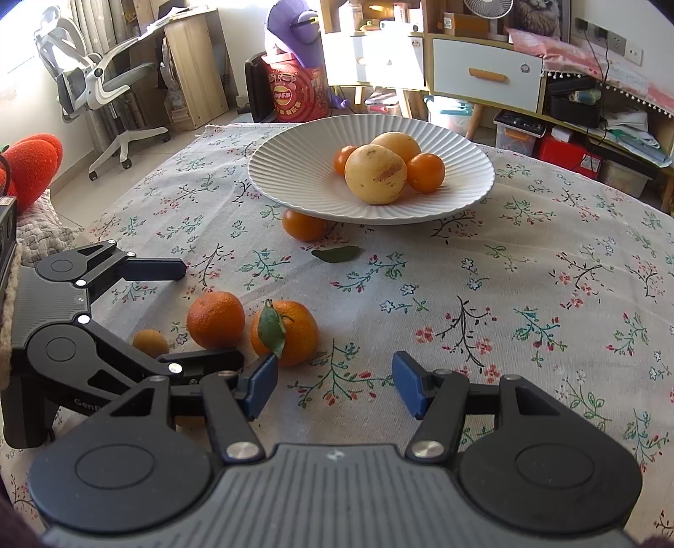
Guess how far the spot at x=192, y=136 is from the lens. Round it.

145 cm

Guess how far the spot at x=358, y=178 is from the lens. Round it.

23 cm

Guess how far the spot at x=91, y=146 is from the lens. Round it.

161 cm

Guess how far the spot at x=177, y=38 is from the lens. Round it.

113 cm

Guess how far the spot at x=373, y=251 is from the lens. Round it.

23 cm

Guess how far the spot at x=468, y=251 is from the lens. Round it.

21 cm

